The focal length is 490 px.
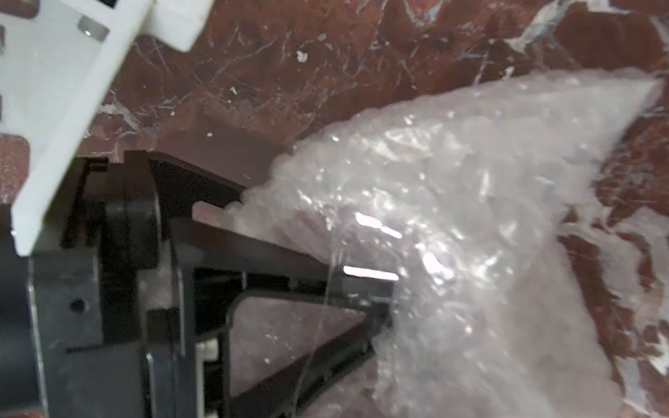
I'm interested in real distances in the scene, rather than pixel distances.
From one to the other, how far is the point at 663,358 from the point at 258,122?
0.618 feet

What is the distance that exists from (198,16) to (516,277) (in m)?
0.096

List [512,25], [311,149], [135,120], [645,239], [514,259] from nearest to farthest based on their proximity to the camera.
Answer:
[514,259] < [311,149] < [645,239] < [512,25] < [135,120]

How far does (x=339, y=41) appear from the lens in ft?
0.739

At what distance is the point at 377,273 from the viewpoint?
0.425ft

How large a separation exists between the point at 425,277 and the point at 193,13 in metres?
0.083

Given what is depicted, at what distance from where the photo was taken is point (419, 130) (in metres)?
0.119

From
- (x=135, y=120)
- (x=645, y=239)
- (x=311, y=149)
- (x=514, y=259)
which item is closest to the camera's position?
(x=514, y=259)

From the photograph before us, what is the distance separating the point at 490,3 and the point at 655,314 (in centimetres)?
12.1

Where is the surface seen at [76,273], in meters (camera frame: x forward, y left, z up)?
(0.097, 0.053, -0.012)

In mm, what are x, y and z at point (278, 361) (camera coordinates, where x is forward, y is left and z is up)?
(142, 17, -42)

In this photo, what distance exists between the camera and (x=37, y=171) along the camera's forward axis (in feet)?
0.362

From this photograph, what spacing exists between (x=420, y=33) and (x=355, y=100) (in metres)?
0.038

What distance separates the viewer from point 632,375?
169 millimetres

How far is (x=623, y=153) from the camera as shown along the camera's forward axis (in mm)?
173

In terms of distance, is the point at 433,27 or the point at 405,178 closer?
the point at 405,178

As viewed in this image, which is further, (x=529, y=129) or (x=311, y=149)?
(x=311, y=149)

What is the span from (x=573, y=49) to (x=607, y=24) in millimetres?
12

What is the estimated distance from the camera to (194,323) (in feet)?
0.355

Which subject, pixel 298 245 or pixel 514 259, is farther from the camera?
pixel 298 245

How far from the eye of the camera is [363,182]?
0.401ft

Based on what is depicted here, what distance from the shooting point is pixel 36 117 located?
12.3cm

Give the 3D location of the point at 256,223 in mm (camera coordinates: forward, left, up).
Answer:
(136, 22, -4)
